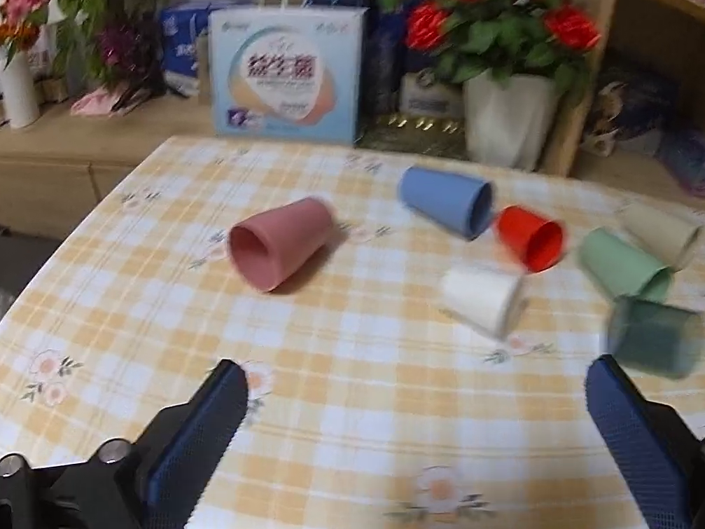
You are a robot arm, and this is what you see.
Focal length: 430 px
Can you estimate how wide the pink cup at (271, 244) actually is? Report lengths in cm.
6.3 cm.
